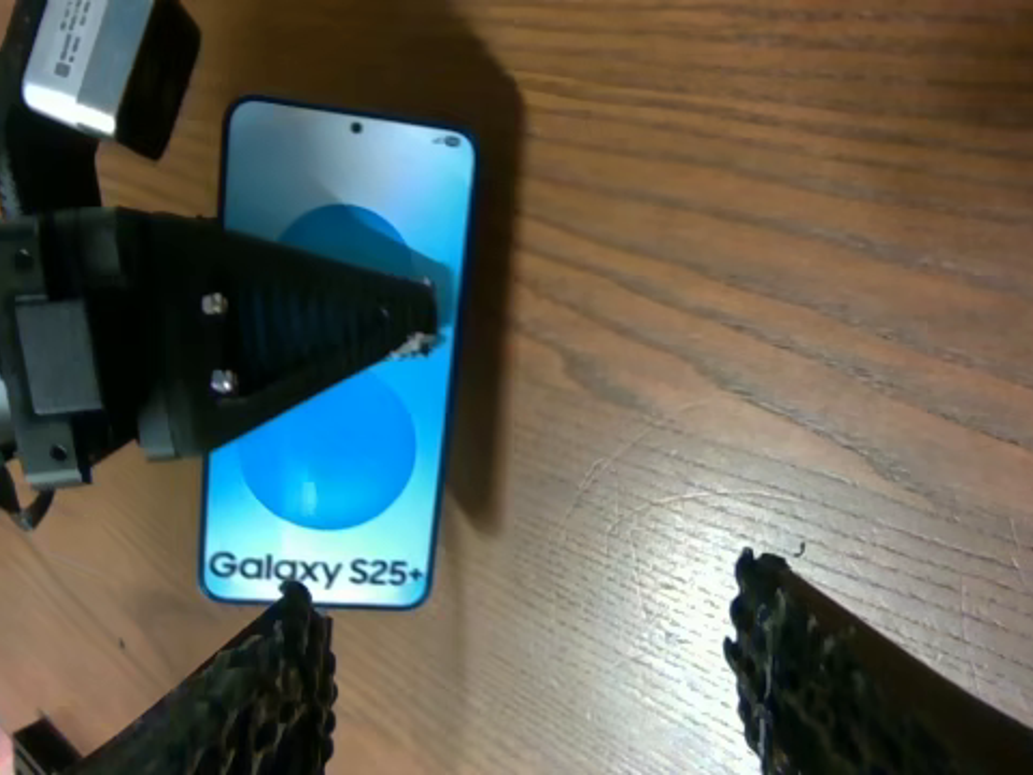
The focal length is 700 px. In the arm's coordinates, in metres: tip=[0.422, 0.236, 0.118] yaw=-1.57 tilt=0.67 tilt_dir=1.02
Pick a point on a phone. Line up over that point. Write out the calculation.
Phone: pixel (349, 184)
Going straight down, the gripper lands at: (754, 473)
Offset right in the image ≈ -0.107 m
Offset up in the image ≈ 0.082 m
Image right, in the arm's axes = (cos(yaw), sin(yaw)) = (cos(-1.57), sin(-1.57)) = (0.001, -1.000)
Image up, in the arm's axes = (-sin(yaw), cos(yaw)) = (1.000, 0.001)
Move = offset right × image right + offset up × image up = -0.107 × (0.001, -1.000) + 0.082 × (1.000, 0.001) = (0.082, 0.107) m
Target = tip + move = (0.422, 0.236) + (0.082, 0.107) = (0.504, 0.343) m
Distance to move = √(0.082² + 0.107²) = 0.135 m
Lined up before the move (within 0.02 m)? 0.135 ≥ 0.02, so no
